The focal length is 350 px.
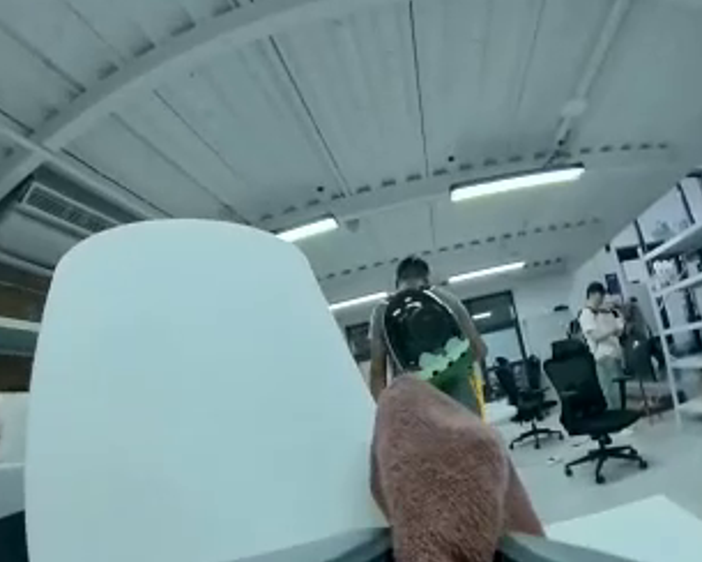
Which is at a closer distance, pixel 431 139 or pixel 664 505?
pixel 664 505

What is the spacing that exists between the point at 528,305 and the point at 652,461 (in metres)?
2.96

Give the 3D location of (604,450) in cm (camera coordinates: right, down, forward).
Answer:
(192.2, 125.7, 199.6)

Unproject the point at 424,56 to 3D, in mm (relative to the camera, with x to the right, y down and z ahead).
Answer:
(380, -1392, 2024)

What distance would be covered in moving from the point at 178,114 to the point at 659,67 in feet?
10.74

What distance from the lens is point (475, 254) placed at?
473.6 centimetres

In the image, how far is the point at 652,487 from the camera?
1.42 meters

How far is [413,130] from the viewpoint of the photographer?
2.67 metres

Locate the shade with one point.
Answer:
(201, 392)

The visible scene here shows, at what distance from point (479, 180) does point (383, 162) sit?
0.83m

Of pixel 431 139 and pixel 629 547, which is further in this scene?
pixel 431 139

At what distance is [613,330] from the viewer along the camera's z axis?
269.2 centimetres

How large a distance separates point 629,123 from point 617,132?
0.467 ft

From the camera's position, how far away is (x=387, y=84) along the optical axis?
2.23 m

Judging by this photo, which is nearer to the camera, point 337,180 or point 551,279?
point 337,180

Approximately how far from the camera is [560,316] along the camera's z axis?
4284mm

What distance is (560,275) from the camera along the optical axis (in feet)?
14.88

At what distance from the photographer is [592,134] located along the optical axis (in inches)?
103.84
